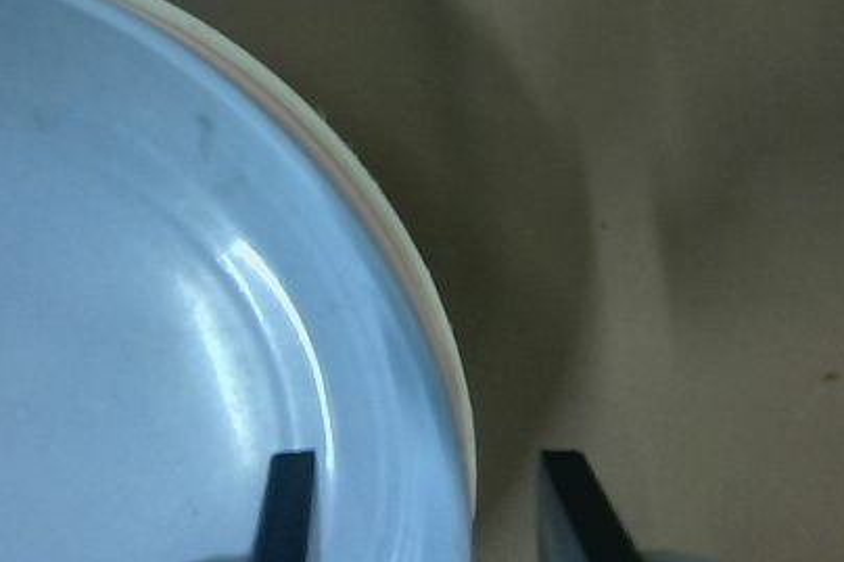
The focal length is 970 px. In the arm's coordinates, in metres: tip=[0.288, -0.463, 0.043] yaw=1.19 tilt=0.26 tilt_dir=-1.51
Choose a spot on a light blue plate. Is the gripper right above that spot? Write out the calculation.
Light blue plate: at (24, 287)
Spot straight below the gripper: (442, 458)
Offset right in the picture ≈ -0.093 m
Offset up in the picture ≈ 0.021 m
Picture right, in the arm's axes = (cos(yaw), sin(yaw)) = (cos(1.19), sin(1.19)) = (0.372, 0.928)
Picture up, in the arm's axes = (-sin(yaw), cos(yaw)) = (-0.928, 0.372)
Move = offset right * picture right + offset up * picture up = -0.093 * (0.372, 0.928) + 0.021 * (-0.928, 0.372) = (-0.054, -0.078) m
Goal = tip + move = (0.288, -0.463) + (-0.054, -0.078) = (0.234, -0.541) m
Length of the move = sqrt((-0.054)^2 + (-0.078)^2) = 0.095 m
Lined up (within 0.02 m)? 0.095 >= 0.02, so no
